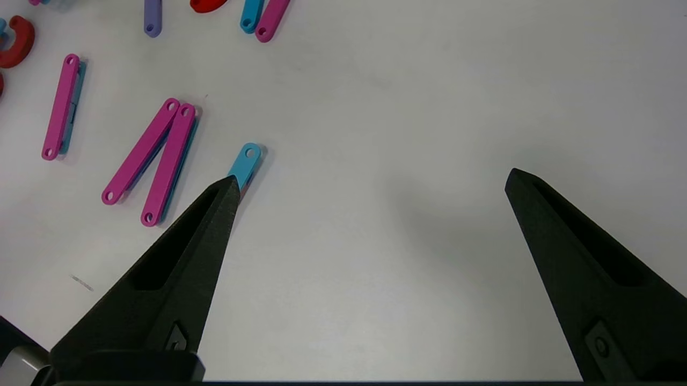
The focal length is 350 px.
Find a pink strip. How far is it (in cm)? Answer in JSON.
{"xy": [148, 141], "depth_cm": 35.9}
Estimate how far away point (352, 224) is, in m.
0.303
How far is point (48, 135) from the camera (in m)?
0.392
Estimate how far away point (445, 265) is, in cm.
27.9
